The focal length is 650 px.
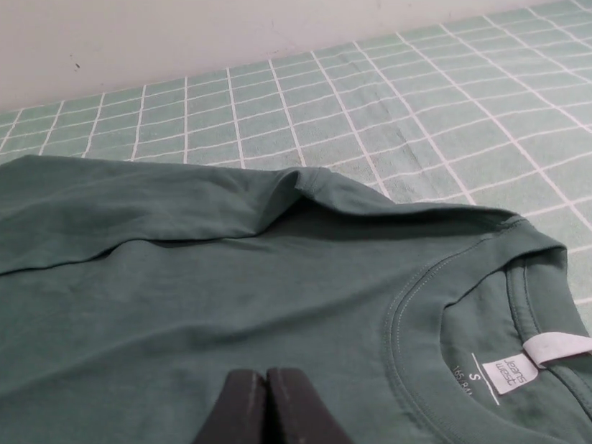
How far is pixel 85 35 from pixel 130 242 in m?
0.371

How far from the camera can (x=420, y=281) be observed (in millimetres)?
378

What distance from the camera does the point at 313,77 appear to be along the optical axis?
0.692 m

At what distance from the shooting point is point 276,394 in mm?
101

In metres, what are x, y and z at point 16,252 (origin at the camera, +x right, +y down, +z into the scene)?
(-0.202, 0.022, 0.459)

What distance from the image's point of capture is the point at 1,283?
1.423 feet

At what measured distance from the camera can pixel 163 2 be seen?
71.1 centimetres

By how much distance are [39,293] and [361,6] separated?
1.641 ft

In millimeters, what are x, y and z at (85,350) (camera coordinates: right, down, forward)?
(-120, 74, 362)

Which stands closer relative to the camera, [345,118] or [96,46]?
[345,118]

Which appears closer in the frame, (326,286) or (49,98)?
(326,286)

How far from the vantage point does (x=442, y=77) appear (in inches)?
25.25

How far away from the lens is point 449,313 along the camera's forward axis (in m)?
0.354

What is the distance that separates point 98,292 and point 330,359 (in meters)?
0.164

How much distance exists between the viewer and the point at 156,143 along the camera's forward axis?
0.602m

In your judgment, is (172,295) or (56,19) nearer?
(172,295)

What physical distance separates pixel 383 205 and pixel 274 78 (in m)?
0.323

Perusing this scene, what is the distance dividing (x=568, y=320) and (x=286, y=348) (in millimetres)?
142

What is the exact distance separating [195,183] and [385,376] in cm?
24.0

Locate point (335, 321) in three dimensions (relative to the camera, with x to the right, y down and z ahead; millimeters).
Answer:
(21, 55, 359)

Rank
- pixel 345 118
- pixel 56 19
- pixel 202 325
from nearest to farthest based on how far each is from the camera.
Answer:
pixel 202 325 < pixel 345 118 < pixel 56 19

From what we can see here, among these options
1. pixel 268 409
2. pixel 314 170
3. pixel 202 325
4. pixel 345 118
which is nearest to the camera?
pixel 268 409

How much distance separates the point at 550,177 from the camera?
0.459 metres
